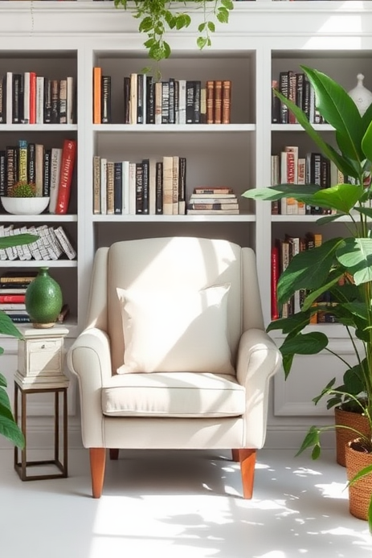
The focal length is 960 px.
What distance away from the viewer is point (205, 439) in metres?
3.43

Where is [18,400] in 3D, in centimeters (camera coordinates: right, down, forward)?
(-68, 49, 401)

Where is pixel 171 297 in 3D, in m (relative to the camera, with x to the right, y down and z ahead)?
(-0.06, 0.07, 3.73)

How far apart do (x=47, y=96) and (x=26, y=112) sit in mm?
112

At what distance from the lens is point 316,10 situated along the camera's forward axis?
12.8 ft

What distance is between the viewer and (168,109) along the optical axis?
3988mm

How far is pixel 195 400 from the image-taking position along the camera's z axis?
3.39 metres

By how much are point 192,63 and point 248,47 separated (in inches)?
15.3

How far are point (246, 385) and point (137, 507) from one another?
1.85ft

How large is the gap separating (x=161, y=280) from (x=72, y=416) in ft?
2.52

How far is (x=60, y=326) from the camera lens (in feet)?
12.8

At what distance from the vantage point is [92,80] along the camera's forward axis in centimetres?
393

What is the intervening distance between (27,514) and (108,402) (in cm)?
46

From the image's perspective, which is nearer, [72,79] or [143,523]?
[143,523]

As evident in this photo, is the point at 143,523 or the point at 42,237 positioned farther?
the point at 42,237

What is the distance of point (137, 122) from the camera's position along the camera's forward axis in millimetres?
3987

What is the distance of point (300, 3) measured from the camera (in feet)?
12.7

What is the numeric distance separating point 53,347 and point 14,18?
1.36 meters

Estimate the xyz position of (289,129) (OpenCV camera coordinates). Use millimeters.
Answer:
(437, -627, 4031)

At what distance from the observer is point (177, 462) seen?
156 inches
